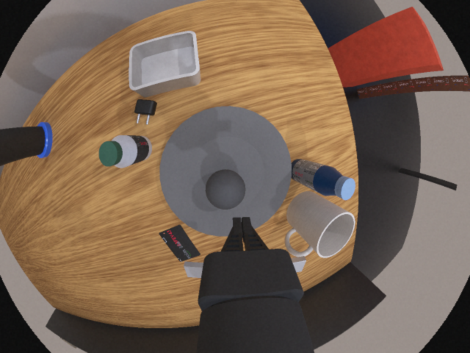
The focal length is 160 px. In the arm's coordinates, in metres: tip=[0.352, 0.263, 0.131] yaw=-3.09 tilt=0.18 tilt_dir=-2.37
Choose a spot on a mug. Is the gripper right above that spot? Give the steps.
Mug: pixel (315, 221)
Going straight down, the gripper lands at: (233, 203)
Gap right in the picture: about 0.129 m
Gap up in the picture: about -0.037 m
Picture right, in the arm's axes = (cos(yaw), sin(yaw)) = (cos(-3.09), sin(-3.09)) = (-0.999, -0.052)
Picture up, in the arm's axes = (-sin(yaw), cos(yaw)) = (0.052, -0.999)
Move = gap right * picture right + gap up * picture up = 0.129 * (-0.999, -0.052) + (-0.037) * (0.052, -0.999) = (-0.131, 0.030) m
New position = tip + move = (0.352, 0.263) + (-0.131, 0.030) = (0.221, 0.293) m
Distance to move = sqrt((-0.131)^2 + 0.030^2) = 0.134 m
Lined up (within 0.02 m)? 0.134 >= 0.02, so no
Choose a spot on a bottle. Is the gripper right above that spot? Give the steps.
Bottle: pixel (322, 179)
Going straight down, the gripper lands at: (233, 203)
Gap right in the picture: about 0.121 m
Gap up in the picture: about 0.038 m
Picture right, in the arm's axes = (cos(yaw), sin(yaw)) = (cos(-3.09), sin(-3.09)) = (-0.999, -0.052)
Picture up, in the arm's axes = (-sin(yaw), cos(yaw)) = (0.052, -0.999)
Move = gap right * picture right + gap up * picture up = 0.121 * (-0.999, -0.052) + 0.038 * (0.052, -0.999) = (-0.119, -0.044) m
New position = tip + move = (0.352, 0.263) + (-0.119, -0.044) = (0.233, 0.219) m
Distance to move = sqrt((-0.119)^2 + (-0.044)^2) = 0.127 m
Lined up (within 0.02 m)? 0.127 >= 0.02, so no
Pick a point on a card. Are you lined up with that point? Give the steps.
Card: pixel (179, 243)
Going straight down, the gripper lands at: (233, 203)
Gap right in the picture: about -0.104 m
Gap up in the picture: about -0.112 m
Picture right, in the arm's axes = (cos(yaw), sin(yaw)) = (cos(-3.09), sin(-3.09)) = (-0.999, -0.052)
Picture up, in the arm's axes = (-sin(yaw), cos(yaw)) = (0.052, -0.999)
Move = gap right * picture right + gap up * picture up = -0.104 * (-0.999, -0.052) + (-0.112) * (0.052, -0.999) = (0.098, 0.117) m
New position = tip + move = (0.352, 0.263) + (0.098, 0.117) = (0.450, 0.380) m
Distance to move = sqrt(0.098^2 + 0.117^2) = 0.153 m
Lined up (within 0.02 m)? 0.153 >= 0.02, so no
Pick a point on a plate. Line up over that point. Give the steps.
Plate: pixel (222, 149)
Going straight down, the gripper lands at: (233, 203)
Gap right in the picture: about -0.009 m
Gap up in the picture: about 0.072 m
Picture right, in the arm's axes = (cos(yaw), sin(yaw)) = (cos(-3.09), sin(-3.09)) = (-0.999, -0.052)
Picture up, in the arm's axes = (-sin(yaw), cos(yaw)) = (0.052, -0.999)
Move = gap right * picture right + gap up * picture up = -0.009 * (-0.999, -0.052) + 0.072 * (0.052, -0.999) = (0.013, -0.071) m
New position = tip + move = (0.352, 0.263) + (0.013, -0.071) = (0.365, 0.192) m
Distance to move = sqrt(0.013^2 + (-0.071)^2) = 0.072 m
Lined up before the move (within 0.02 m)? 0.072 >= 0.02, so no
